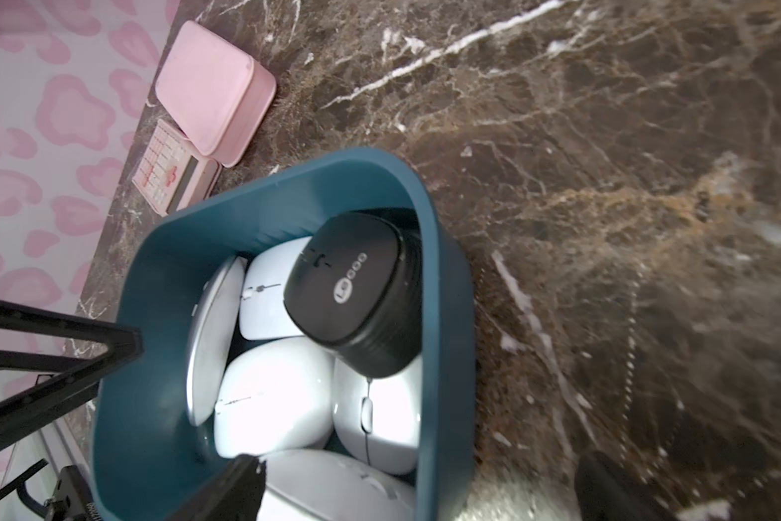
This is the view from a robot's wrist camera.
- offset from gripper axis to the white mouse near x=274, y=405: 7.8 cm left; 5.0 cm down.
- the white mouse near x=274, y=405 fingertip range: 11.8 cm.
